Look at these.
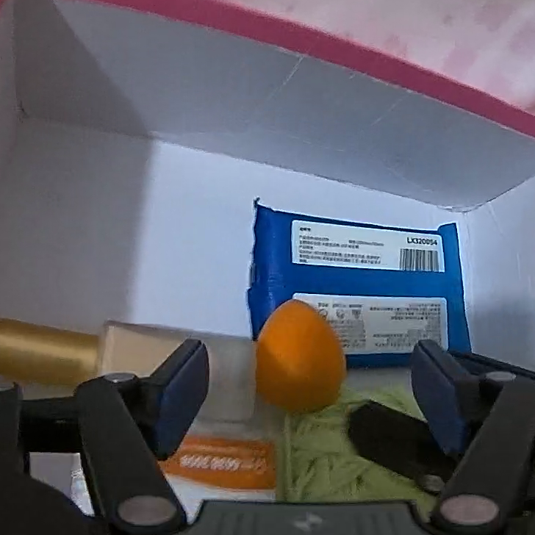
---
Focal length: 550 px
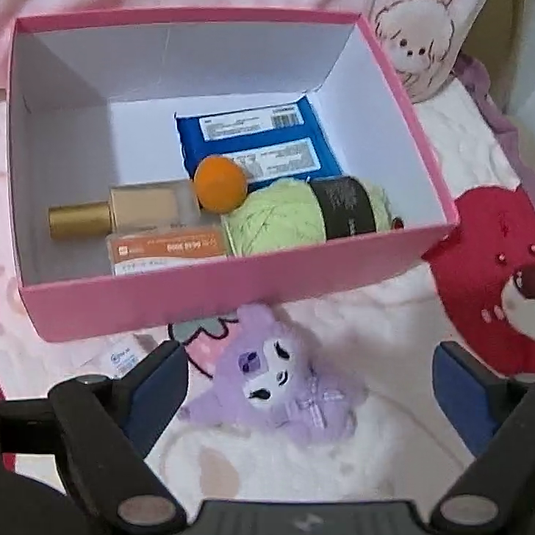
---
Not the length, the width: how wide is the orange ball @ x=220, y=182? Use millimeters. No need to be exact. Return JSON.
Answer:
{"value_mm": 41}
